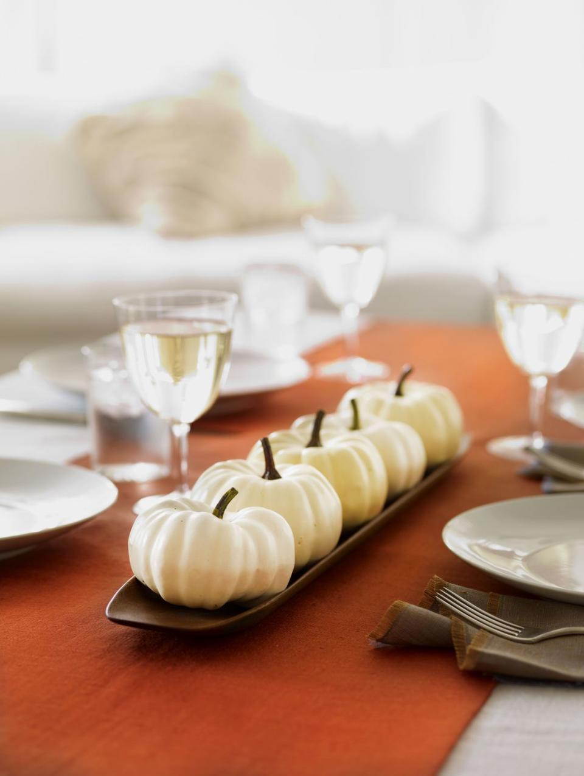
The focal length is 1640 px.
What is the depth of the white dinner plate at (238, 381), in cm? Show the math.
Opposite edges: (19, 368), (310, 374)
Physical size ≈ 24.7 cm
Size in the image = √((310 - 19)² + (374 - 368)²) = 291 px
Distance from the camera = focal length × physical size / size in the image = 1640 × 24.7 / 291 = 139.2 cm
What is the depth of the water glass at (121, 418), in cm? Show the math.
Opposite edges: (117, 335), (129, 482)
Physical size ≈ 10.5 cm
Size in the image = √((129 - 117)² + (482 - 335)²) = 147 px
Distance from the camera = focal length × physical size / size in the image = 1640 × 10.5 / 147 = 117.1 cm
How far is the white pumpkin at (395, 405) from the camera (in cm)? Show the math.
Opposite edges: (347, 392), (455, 457)
Physical size ≈ 8.7 cm
Size in the image = √((455 - 347)² + (457 - 392)²) = 126 px
Distance from the camera = focal length × physical size / size in the image = 1640 × 8.7 / 126 = 113.2 cm
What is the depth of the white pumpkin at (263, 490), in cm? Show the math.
Opposite edges: (210, 466), (333, 550)
Physical size ≈ 8.7 cm
Size in the image = √((333 - 210)² + (550 - 466)²) = 149 px
Distance from the camera = focal length × physical size / size in the image = 1640 × 8.7 / 149 = 95.8 cm
